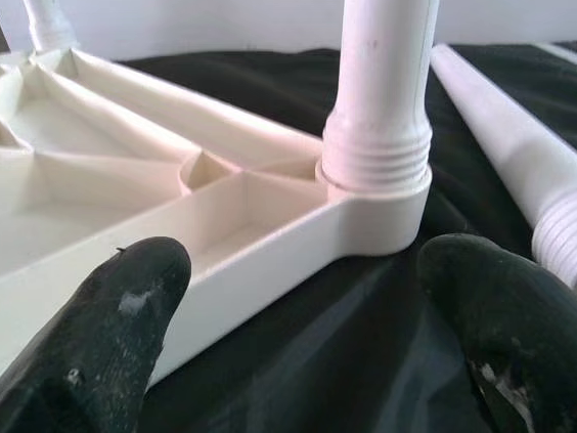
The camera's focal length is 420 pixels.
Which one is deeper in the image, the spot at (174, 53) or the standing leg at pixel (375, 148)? The spot at (174, 53) is the farther one.
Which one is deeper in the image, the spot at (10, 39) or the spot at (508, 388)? The spot at (10, 39) is the farther one.
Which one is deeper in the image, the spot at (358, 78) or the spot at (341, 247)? The spot at (341, 247) is the farther one.
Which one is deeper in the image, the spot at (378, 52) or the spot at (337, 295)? The spot at (337, 295) is the farther one.
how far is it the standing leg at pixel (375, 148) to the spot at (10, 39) About 51.8 cm.
